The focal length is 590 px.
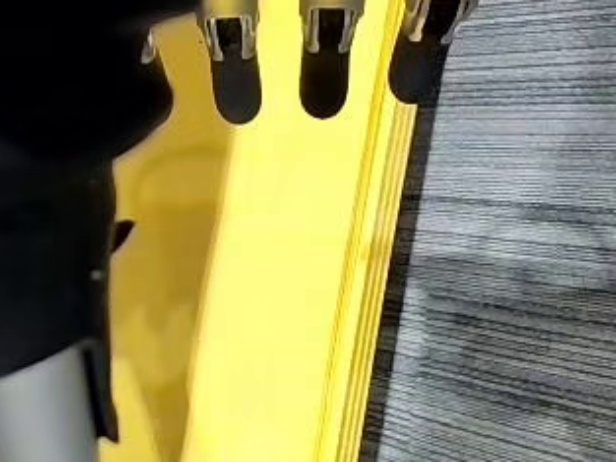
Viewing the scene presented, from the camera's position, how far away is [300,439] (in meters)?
0.462

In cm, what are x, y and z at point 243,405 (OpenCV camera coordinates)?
(-5.4, 14.3, 49.0)

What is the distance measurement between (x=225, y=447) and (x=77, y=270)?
0.468 m

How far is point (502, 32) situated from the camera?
1.981 feet

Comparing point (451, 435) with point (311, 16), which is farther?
point (451, 435)

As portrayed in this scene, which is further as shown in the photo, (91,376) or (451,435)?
(451,435)

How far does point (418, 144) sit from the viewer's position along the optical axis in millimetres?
645

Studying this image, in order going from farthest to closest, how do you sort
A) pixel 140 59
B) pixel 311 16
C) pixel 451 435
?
pixel 451 435, pixel 311 16, pixel 140 59

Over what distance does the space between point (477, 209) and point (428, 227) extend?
0.179 ft

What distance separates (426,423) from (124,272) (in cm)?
34.0

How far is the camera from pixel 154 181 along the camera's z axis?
55.1 cm

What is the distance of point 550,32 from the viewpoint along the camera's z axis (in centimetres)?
58.0

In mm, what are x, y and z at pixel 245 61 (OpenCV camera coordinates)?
(-16, -43, 149)

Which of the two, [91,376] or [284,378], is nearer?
[91,376]

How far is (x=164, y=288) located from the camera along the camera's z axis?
0.543 m

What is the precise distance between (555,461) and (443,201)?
0.264 m

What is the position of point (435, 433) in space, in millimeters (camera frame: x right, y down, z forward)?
(128, 205, 614)

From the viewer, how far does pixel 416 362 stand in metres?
0.630

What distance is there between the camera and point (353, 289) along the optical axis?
0.465 m

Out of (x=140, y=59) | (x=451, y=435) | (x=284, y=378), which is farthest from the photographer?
(x=451, y=435)

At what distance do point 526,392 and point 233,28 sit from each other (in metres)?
0.530

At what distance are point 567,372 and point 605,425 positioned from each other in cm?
5.2

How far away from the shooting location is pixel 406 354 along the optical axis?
635 millimetres
